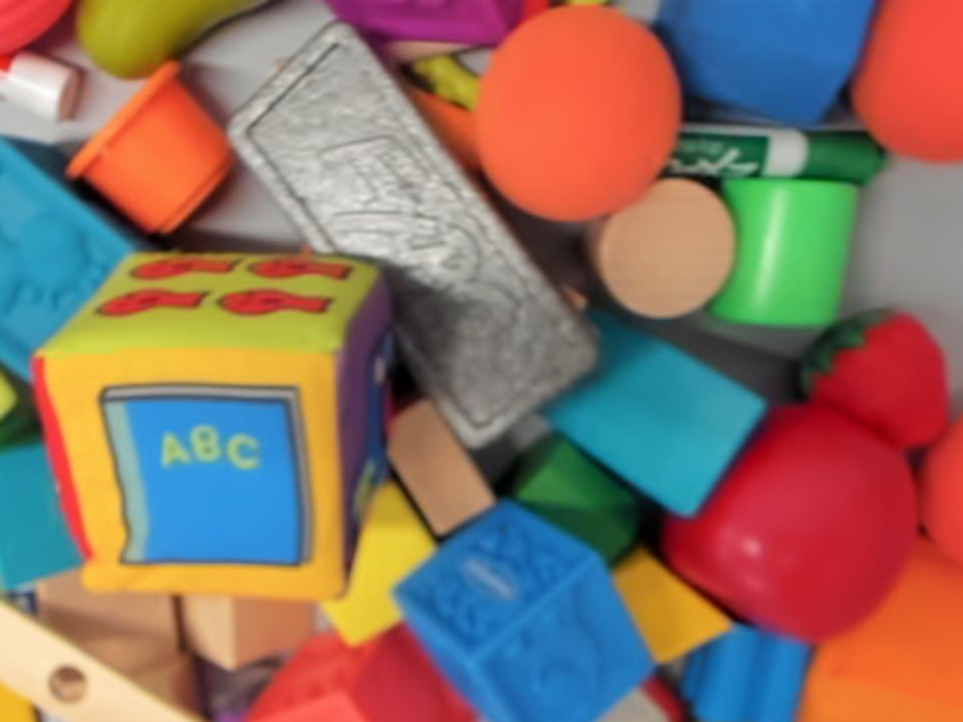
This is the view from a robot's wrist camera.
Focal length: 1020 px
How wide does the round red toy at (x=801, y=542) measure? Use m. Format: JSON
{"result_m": 0.074}
